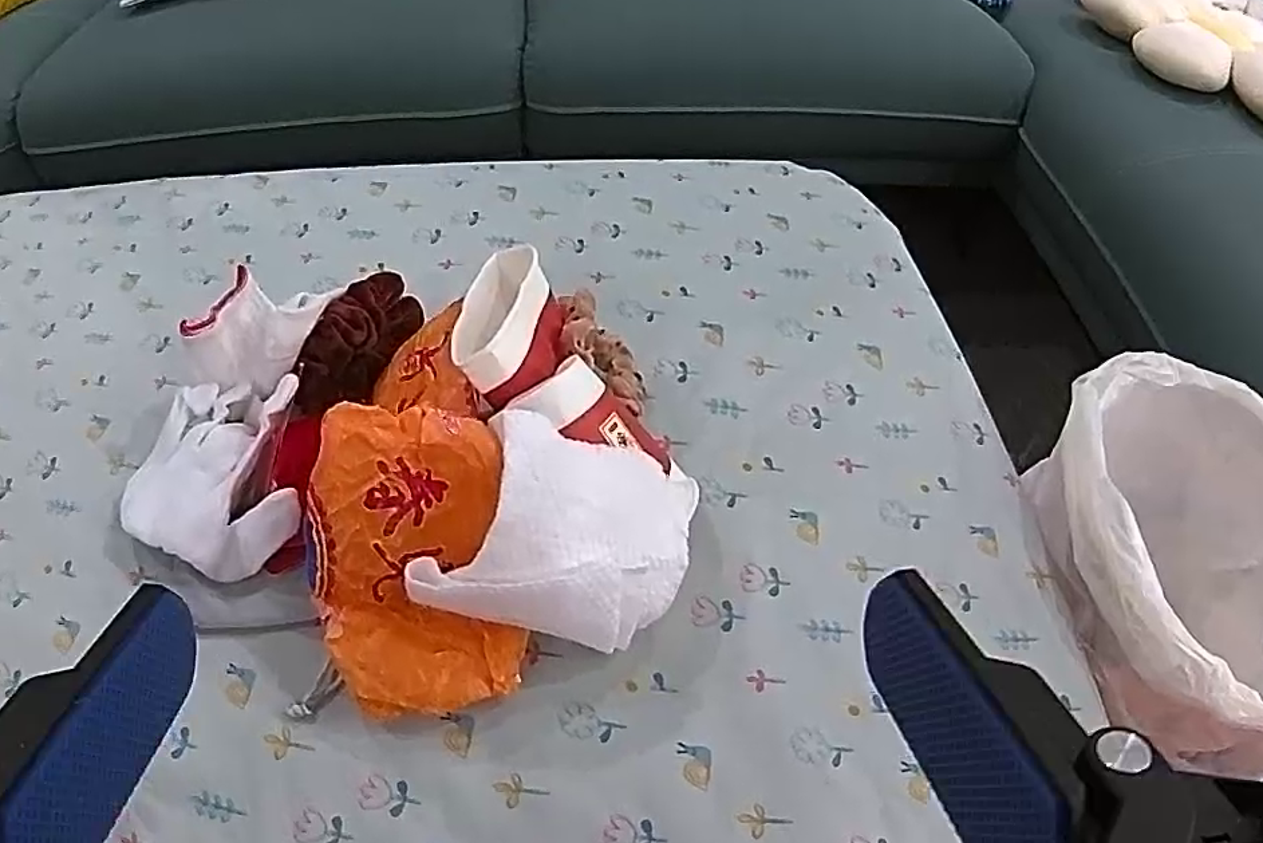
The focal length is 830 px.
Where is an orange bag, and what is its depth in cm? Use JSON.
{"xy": [403, 489], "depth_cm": 31.9}
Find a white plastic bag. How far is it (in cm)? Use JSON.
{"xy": [1185, 513], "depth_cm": 43.9}
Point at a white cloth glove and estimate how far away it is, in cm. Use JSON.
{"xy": [173, 501], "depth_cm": 36.2}
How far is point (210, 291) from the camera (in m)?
0.52
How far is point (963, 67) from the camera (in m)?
0.94
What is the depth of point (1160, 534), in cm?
45.8
